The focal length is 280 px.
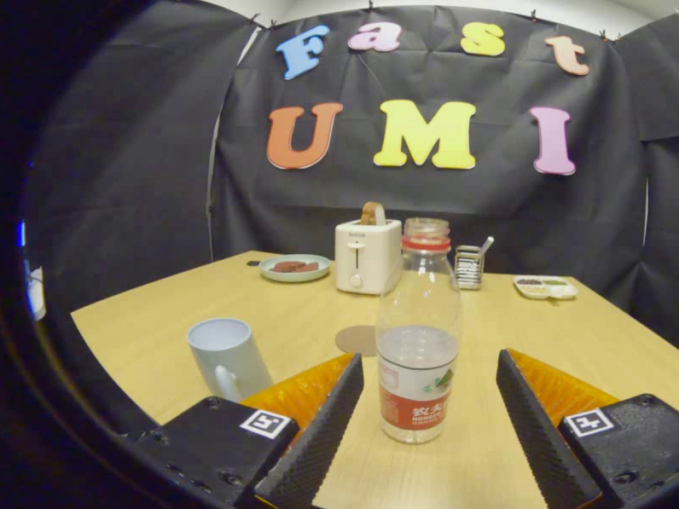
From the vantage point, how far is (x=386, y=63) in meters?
0.88

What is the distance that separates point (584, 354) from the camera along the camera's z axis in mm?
270

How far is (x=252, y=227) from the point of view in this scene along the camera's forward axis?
114.8cm

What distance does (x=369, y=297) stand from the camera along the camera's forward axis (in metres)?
0.56

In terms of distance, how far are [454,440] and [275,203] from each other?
103.6 cm

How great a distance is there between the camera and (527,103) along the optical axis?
69.2 cm

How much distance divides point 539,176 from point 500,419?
2.831ft

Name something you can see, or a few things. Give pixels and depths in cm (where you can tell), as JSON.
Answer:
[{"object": "bottle", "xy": [419, 333], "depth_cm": 16.1}, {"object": "coaster", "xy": [356, 338], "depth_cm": 39.9}, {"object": "cup", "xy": [228, 356]}]

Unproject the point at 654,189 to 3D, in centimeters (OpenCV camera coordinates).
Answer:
(107.7, -28.0, 47.9)

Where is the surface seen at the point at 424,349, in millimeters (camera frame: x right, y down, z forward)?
(50, 69, 160)

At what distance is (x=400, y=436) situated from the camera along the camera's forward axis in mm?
195

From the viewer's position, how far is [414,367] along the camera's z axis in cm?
16.3

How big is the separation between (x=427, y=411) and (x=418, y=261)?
0.14 m

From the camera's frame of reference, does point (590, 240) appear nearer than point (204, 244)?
Yes

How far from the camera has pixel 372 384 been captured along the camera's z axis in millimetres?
298

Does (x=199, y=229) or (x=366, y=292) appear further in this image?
(x=199, y=229)

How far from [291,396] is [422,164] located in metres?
0.90
